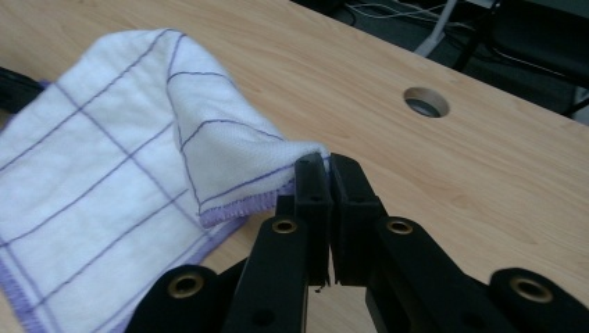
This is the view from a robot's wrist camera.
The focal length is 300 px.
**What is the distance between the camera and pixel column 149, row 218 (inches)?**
7.9 inches.

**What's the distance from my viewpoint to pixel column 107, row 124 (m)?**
0.226 meters.

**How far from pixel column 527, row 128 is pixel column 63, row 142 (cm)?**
42.0 centimeters.

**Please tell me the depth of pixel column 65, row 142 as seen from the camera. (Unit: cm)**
21.9 centimeters.

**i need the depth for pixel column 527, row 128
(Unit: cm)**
31.0 centimeters.

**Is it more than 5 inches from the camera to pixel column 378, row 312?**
No.

